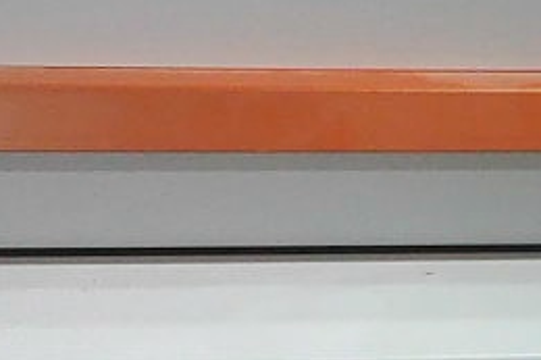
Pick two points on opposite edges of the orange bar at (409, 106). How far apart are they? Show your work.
True size ≈ 2.6 cm
Opposite edges: (409, 151), (410, 72)
Size in the image = √((410 - 409)² + (151 - 72)²) = 79 px
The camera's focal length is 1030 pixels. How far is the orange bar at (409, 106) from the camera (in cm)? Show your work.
Distance = focal length × true size / size in the image = 1030 × 2.6 / 79 = 33.9 cm
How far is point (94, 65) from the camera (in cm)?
32.9
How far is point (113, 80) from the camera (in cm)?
31.8
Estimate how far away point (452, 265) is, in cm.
35.1
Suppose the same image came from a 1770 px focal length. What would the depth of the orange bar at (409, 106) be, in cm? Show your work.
Distance = focal length × true size / size in the image = 1770 × 2.6 / 79 = 58.3 cm
